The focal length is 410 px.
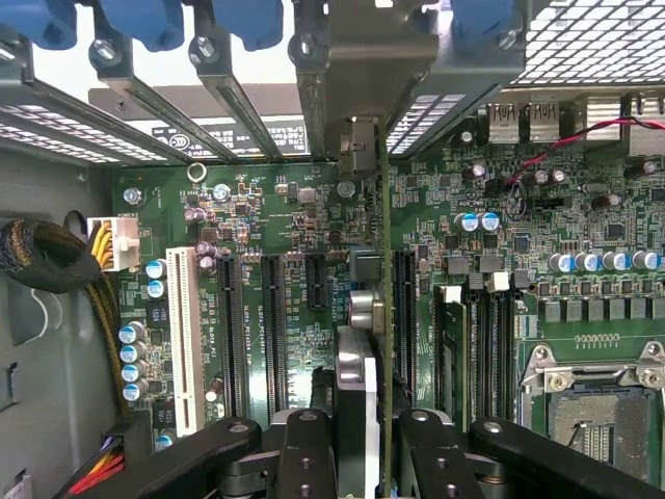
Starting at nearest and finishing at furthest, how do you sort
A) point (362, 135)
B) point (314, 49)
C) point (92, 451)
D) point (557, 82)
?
point (314, 49) < point (362, 135) < point (557, 82) < point (92, 451)

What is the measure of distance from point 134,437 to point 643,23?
0.756 feet

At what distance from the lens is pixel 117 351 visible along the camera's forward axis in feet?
0.635

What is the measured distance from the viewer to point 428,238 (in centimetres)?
19.3

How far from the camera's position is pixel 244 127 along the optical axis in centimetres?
13.1

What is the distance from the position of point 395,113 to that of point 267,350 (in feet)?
0.415

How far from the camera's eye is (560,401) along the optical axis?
19.7 centimetres

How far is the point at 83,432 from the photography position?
174 mm

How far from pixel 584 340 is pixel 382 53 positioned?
0.594 ft

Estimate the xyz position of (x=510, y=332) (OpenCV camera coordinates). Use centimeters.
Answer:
(8.5, 3.7, 19.4)

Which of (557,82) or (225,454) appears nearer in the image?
(225,454)

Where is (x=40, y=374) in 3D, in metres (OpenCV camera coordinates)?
(-0.109, 0.045, 0.151)

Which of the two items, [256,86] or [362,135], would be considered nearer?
[256,86]

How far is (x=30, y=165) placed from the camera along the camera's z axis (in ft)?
0.485

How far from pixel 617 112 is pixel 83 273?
0.215 meters

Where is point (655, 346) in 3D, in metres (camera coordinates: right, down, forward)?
(0.159, 0.045, 0.198)

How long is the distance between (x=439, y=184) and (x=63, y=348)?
0.579ft

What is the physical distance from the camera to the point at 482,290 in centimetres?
18.3

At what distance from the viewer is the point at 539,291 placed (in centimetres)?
19.5

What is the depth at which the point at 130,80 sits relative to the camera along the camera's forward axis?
86 millimetres

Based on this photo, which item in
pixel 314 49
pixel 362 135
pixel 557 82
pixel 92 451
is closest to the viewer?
pixel 314 49

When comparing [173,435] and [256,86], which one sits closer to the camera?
[256,86]

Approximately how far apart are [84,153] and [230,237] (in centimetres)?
6.7
